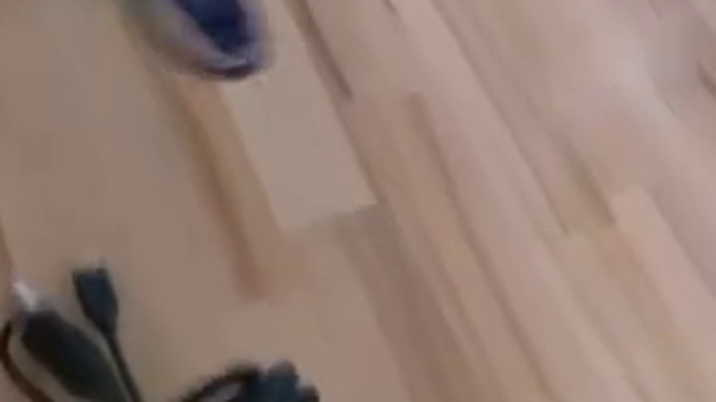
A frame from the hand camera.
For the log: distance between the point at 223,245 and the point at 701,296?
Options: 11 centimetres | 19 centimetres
19 centimetres

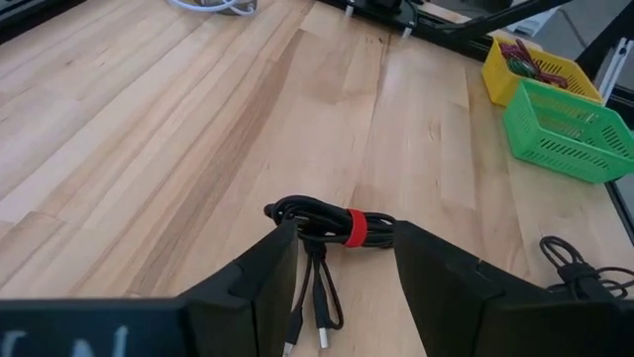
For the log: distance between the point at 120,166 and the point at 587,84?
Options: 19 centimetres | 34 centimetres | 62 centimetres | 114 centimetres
62 centimetres

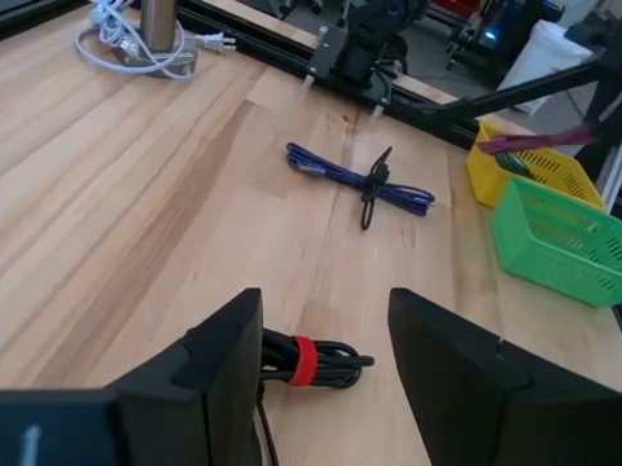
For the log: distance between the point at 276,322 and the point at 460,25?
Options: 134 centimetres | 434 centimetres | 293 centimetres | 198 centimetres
434 centimetres

